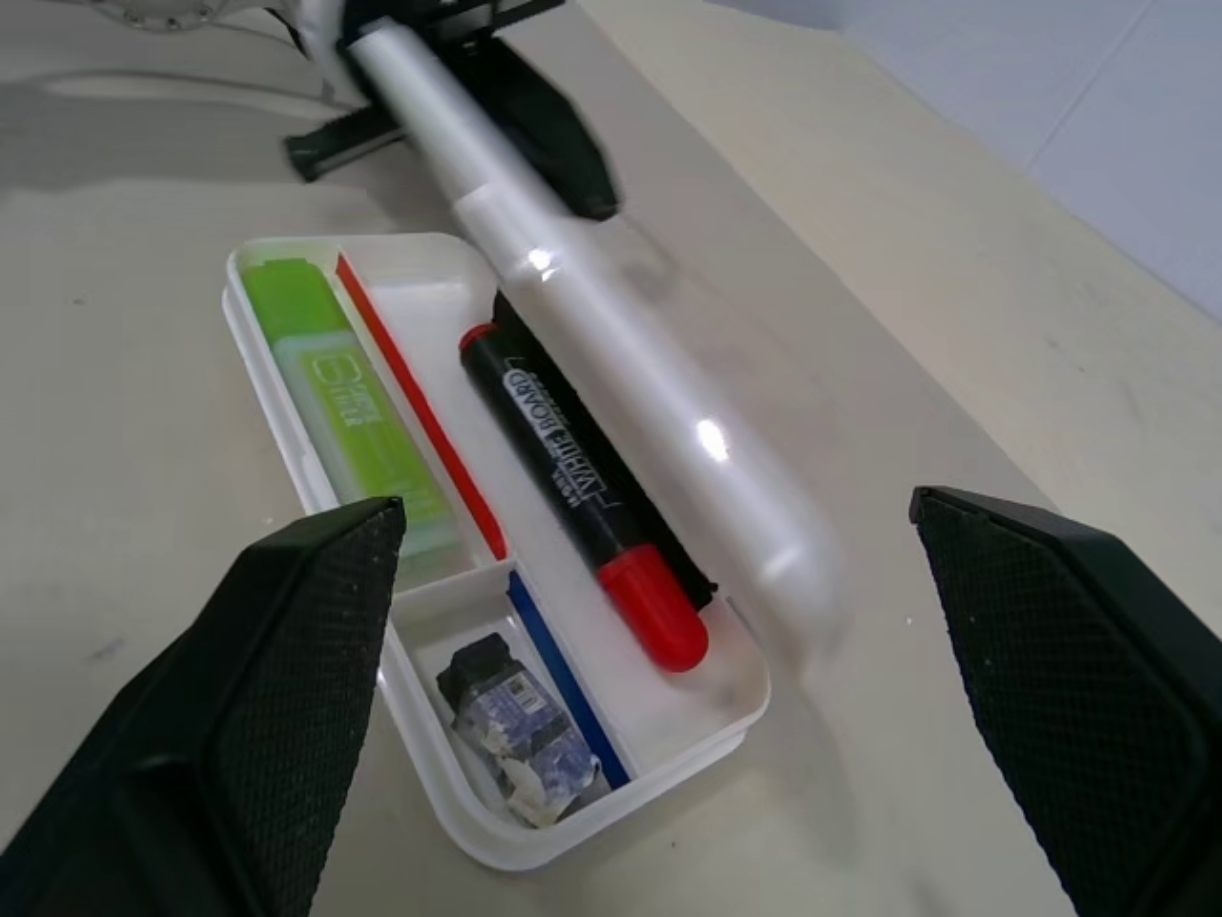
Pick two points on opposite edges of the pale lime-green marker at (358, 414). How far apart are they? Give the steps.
True size ≈ 2.7 cm
Endpoints: (312, 439), (388, 398)
Apparent size = √((388 - 312)² + (439 - 398)²) = 86 px
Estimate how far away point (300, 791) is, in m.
0.069
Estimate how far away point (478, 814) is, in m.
0.165
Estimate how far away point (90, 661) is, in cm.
17.4
